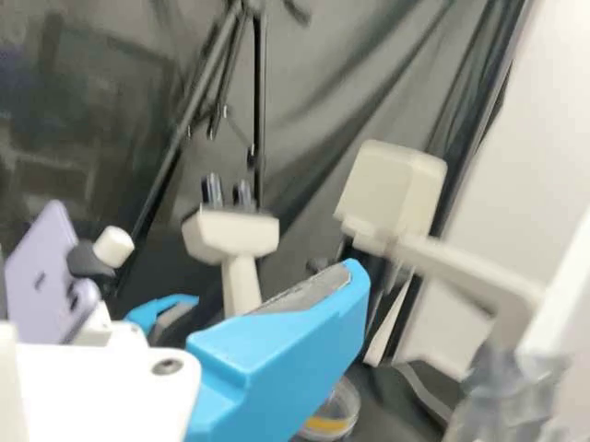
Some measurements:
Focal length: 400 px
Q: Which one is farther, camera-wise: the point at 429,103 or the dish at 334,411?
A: The point at 429,103
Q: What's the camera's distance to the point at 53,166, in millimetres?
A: About 877 mm
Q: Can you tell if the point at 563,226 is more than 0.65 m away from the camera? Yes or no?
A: Yes
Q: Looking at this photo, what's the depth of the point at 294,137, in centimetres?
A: About 110 cm
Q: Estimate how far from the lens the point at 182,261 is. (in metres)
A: About 1.04 m
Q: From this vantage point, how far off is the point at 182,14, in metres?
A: About 0.89 m
